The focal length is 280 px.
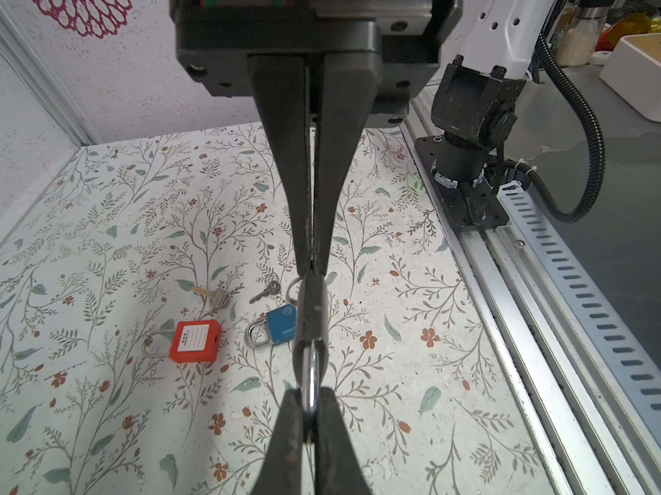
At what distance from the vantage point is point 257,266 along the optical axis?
0.368 meters

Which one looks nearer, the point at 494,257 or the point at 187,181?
the point at 494,257

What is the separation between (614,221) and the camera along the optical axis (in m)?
0.379

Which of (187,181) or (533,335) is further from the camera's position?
(187,181)

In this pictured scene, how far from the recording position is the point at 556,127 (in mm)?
503

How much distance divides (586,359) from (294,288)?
297 mm

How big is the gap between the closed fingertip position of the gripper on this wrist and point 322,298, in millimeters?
34

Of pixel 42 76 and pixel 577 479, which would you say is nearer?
pixel 577 479

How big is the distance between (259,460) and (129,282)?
281 millimetres

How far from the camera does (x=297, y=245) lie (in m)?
0.115

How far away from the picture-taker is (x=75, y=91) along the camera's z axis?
56.8 cm

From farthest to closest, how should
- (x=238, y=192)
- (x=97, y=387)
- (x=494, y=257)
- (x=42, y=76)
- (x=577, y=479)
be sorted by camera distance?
(x=42, y=76) > (x=238, y=192) > (x=494, y=257) > (x=97, y=387) > (x=577, y=479)

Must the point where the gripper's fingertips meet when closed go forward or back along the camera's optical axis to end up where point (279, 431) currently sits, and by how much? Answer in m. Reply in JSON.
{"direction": "back", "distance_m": 0.022}

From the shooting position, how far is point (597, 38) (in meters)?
0.606

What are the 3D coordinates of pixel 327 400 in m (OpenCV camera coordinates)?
(-0.001, 0.043, 0.085)

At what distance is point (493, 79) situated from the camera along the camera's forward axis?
30.2 cm

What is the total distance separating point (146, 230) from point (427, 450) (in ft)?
1.498

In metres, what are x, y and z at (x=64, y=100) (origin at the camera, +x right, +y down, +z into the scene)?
(-0.595, -0.308, 0.569)

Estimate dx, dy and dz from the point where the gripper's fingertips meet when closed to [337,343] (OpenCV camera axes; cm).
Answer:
(1.4, 4.7, 20.7)

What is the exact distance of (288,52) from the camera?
0.090 meters

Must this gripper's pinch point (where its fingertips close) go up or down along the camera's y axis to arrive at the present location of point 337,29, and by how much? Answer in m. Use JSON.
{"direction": "up", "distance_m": 0.116}

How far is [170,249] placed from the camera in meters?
0.395

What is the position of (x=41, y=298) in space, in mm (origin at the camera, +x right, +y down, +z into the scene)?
(-407, 68, 357)

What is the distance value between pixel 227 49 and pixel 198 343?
0.276 meters

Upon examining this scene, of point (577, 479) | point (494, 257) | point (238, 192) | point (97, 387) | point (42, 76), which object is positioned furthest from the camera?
point (42, 76)

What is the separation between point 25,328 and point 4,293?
0.091 meters

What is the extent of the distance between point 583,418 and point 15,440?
0.538m
